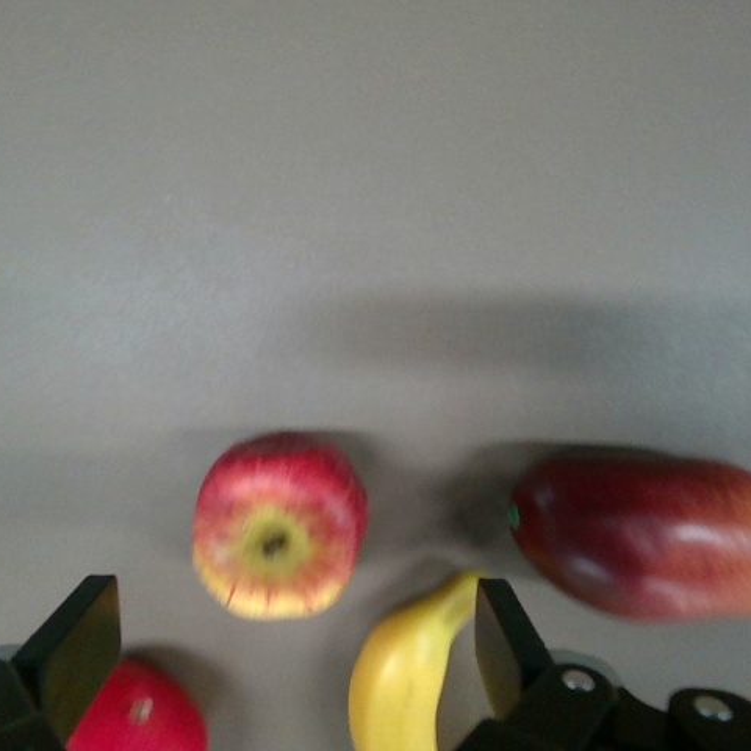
Which direction in the camera image, right or left, would you advise sending the gripper so it ends up nearer the banana located at (x=416, y=681)? Answer: Right
With pixel x growing to the right, is the x of the banana located at (x=416, y=681) minus the x of the apple located at (x=280, y=526) negative or positive? Answer: Positive
